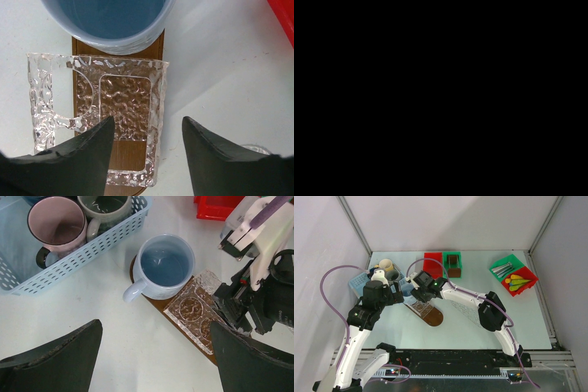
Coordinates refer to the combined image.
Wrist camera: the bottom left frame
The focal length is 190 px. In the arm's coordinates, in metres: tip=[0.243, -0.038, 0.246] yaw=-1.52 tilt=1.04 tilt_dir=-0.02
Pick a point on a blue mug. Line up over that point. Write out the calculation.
Blue mug: pixel (165, 266)
Where the gripper would land: (143, 330)
Offset right in the picture: about 0.041 m
Offset up in the picture: about 0.121 m
Picture right, in the arm's axes = (cos(yaw), sin(yaw)) = (cos(-1.52), sin(-1.52)) = (0.051, -0.999)
Picture up, in the arm's axes = (-sin(yaw), cos(yaw)) = (0.999, 0.051)
Move = offset right * picture right + offset up * picture up = 0.041 * (0.051, -0.999) + 0.121 * (0.999, 0.051) = (0.123, -0.035) m
Target = tip + move = (0.243, -0.038) + (0.123, -0.035) = (0.366, -0.073) m
Distance to move = sqrt(0.123^2 + (-0.035)^2) = 0.128 m
Lined up to begin with (within 0.02 m)? 0.128 >= 0.02, so no
